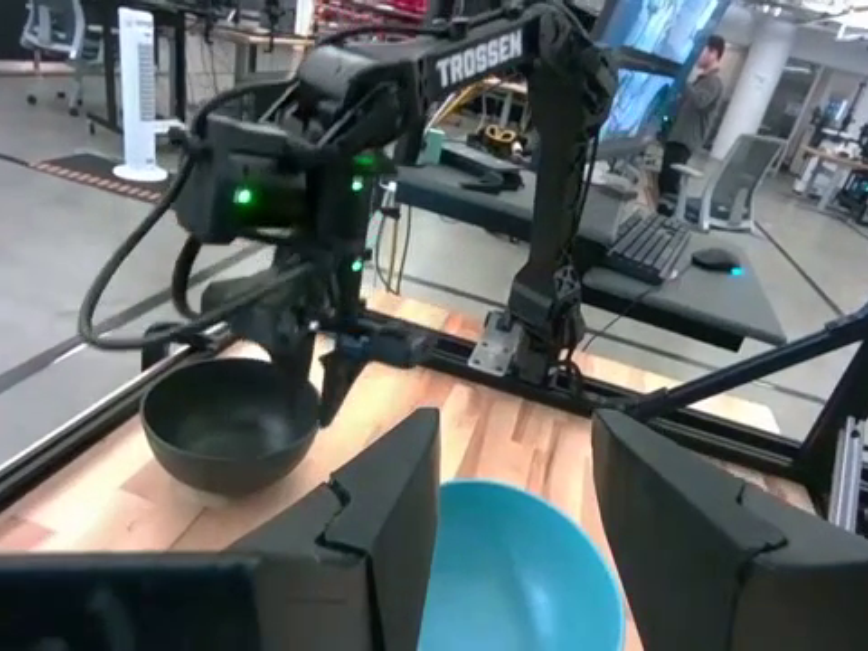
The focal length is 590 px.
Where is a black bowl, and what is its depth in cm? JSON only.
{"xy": [228, 409], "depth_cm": 57.0}
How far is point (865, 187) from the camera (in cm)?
457.8
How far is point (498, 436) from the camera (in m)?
0.67
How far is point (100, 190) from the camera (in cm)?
333.2
